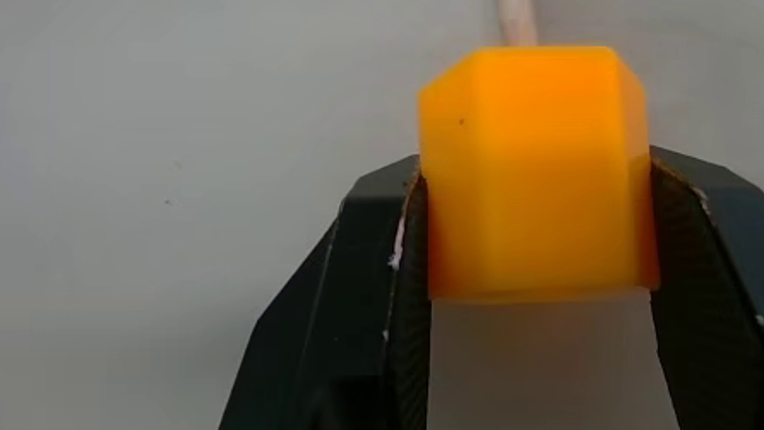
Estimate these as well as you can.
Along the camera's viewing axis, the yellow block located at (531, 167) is 3.1 in out.
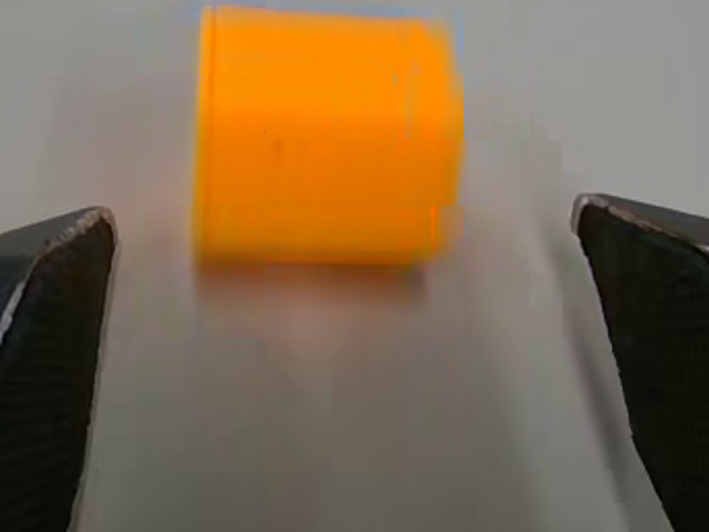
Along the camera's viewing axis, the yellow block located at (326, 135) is 3.8 in out.
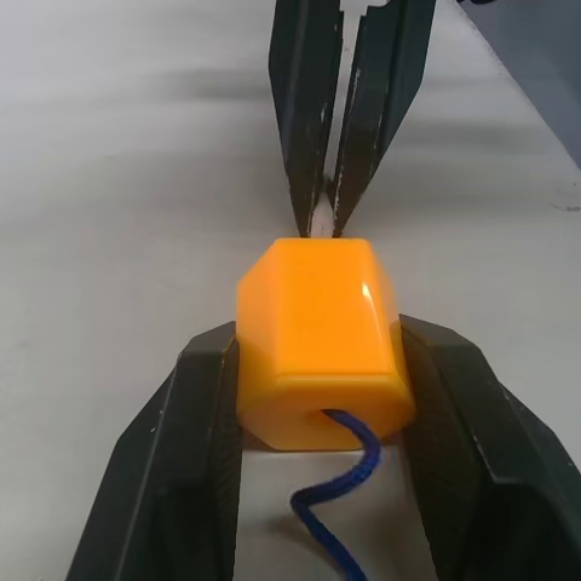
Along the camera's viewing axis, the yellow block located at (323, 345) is 3.0 in out.
